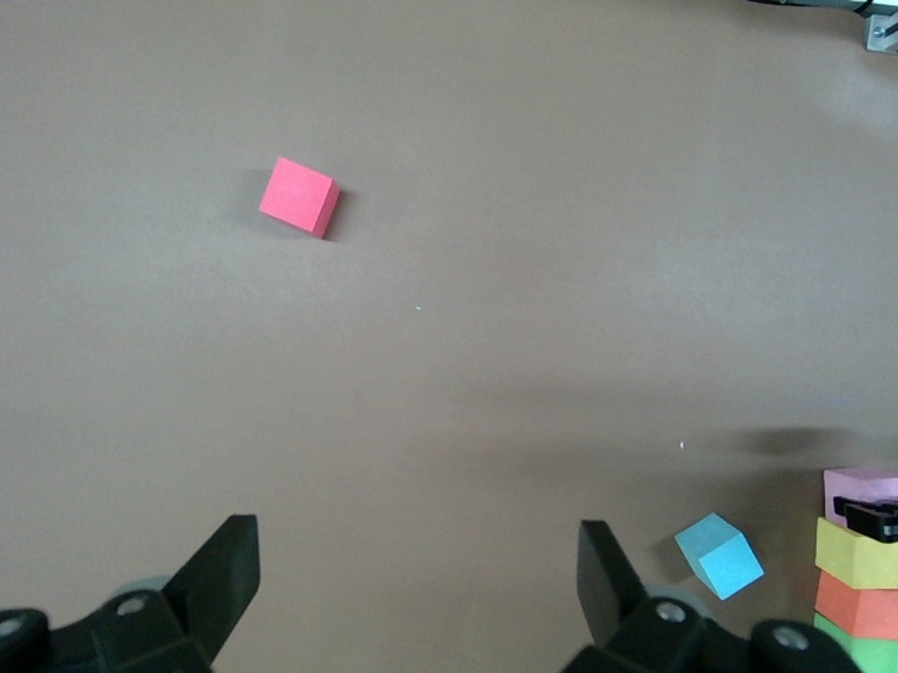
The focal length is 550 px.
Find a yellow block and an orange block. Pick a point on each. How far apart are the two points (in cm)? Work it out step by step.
Yellow block: pixel (862, 561), depth ≈ 62.8 cm
Orange block: pixel (865, 613), depth ≈ 63.4 cm
Gap in the image plane ≈ 6.3 cm
Depth gap = 63.4 − 62.8 = 0.6 cm
Total distance = √(gap in the image plane² + depth gap²) = √(6.3² + 0.6²) = 6.3 cm
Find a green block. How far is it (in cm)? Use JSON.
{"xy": [872, 652], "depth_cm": 64.3}
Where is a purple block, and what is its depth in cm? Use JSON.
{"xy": [872, 484], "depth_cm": 63.1}
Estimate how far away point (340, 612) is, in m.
0.65
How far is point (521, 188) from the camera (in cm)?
63.4
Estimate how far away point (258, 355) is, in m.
0.63
